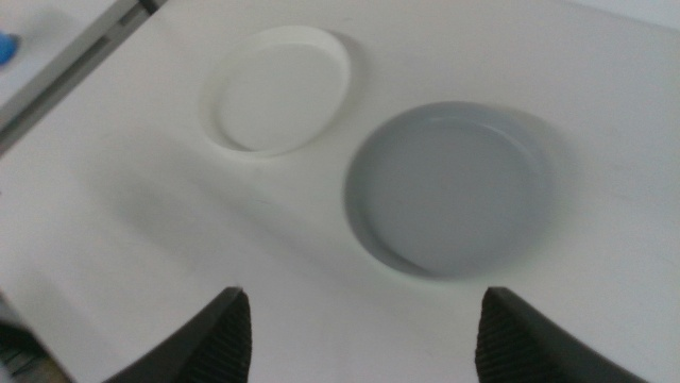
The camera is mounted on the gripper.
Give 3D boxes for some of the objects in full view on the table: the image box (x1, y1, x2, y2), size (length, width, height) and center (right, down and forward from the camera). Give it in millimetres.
- white plate: [345, 102, 550, 277], [175, 167, 16], [93, -6, 439] mm

